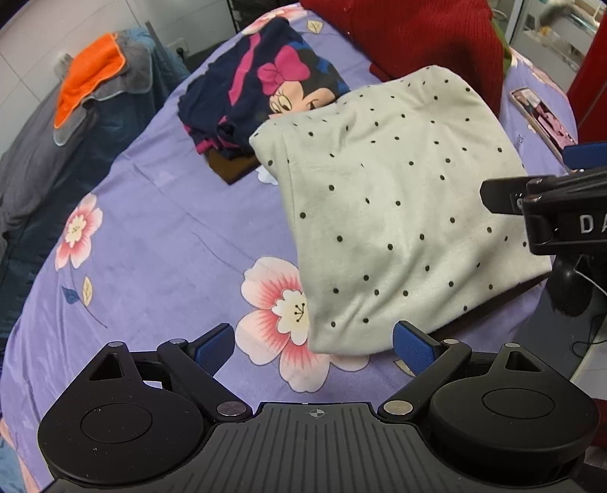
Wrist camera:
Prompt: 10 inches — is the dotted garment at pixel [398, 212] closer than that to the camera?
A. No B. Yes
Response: B. Yes

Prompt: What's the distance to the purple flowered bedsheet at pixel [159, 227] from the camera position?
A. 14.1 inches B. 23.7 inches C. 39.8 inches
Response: A. 14.1 inches

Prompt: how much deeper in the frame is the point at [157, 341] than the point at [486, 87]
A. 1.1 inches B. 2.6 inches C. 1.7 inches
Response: B. 2.6 inches

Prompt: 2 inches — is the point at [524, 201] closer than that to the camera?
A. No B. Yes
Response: A. No

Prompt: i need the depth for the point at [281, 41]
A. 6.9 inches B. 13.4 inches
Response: B. 13.4 inches

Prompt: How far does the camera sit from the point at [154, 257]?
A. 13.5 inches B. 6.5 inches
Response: A. 13.5 inches

